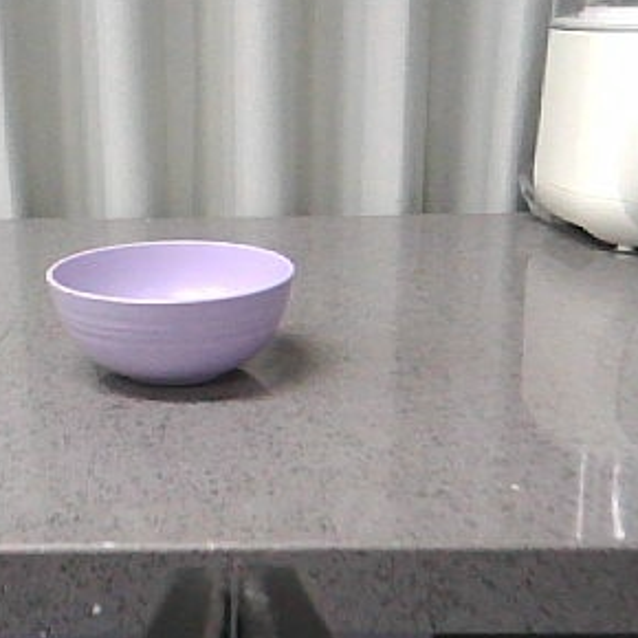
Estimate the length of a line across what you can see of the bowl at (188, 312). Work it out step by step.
Actual span ≈ 11.5 cm
Edge pixels: (58, 312), (282, 312)
Span in the image = 282 - 58 = 224 px
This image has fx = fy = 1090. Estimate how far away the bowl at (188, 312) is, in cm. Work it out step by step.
Depth = focal length · actual span / span in the image = 1090 · 11.5 / 224 = 56.0 cm
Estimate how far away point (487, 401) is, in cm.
55.2
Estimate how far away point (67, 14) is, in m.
0.98
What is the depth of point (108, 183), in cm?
101.3
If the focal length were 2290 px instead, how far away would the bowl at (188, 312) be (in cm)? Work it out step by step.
Depth = focal length · actual span / span in the image = 2290 · 11.5 / 224 = 117.6 cm
